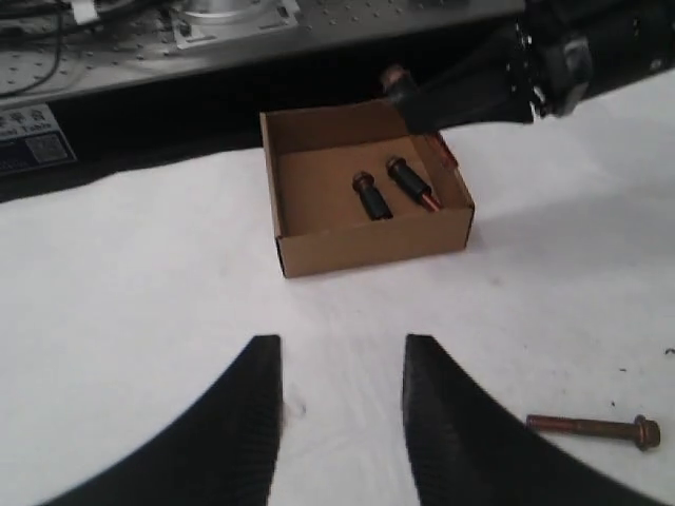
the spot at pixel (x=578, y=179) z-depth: 471 millimetres.
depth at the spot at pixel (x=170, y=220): 457 millimetres.
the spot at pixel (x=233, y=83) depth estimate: 532 millimetres.
